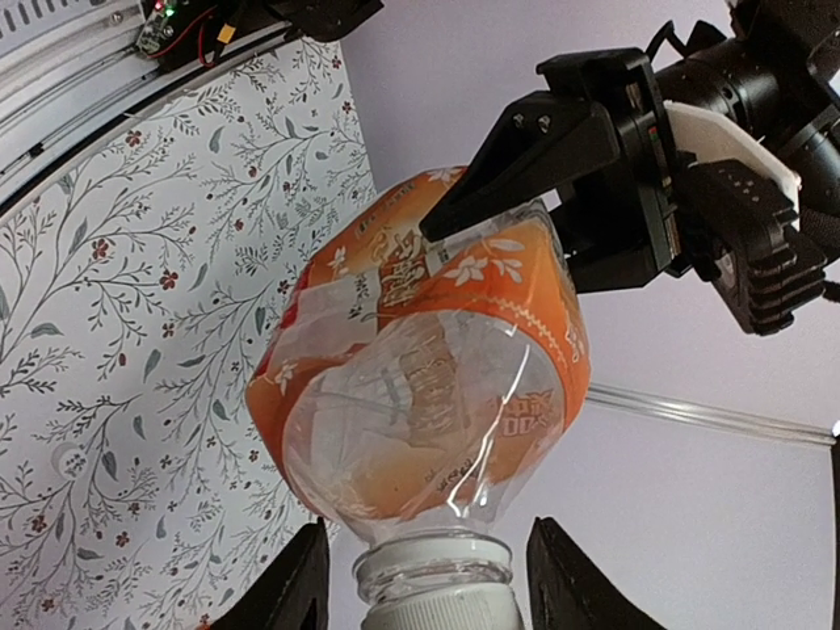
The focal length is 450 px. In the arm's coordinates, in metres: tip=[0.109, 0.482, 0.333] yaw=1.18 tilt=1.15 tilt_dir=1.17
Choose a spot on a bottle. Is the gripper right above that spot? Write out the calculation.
Bottle: pixel (421, 377)
Where the gripper would land: (0, 317)
Gap right in the image ≈ 0.015 m
Gap up in the image ≈ 0.034 m (measured in the arm's xy plane; from this camera angle, the point appears below the landing spot)
Image right, in the arm's axes = (cos(yaw), sin(yaw)) = (cos(1.18), sin(1.18)) = (0.381, 0.925)
Image up, in the arm's axes = (-sin(yaw), cos(yaw)) = (-0.925, 0.381)
Move = gap right × image right + gap up × image up = 0.015 × (0.381, 0.925) + 0.034 × (-0.925, 0.381) = (-0.026, 0.027) m
Goal = tip + move = (0.109, 0.482) + (-0.026, 0.027) = (0.083, 0.509) m
Distance to move = √((-0.026)² + 0.027²) = 0.037 m
Lined up (within 0.02 m)? 0.037 ≥ 0.02, so no
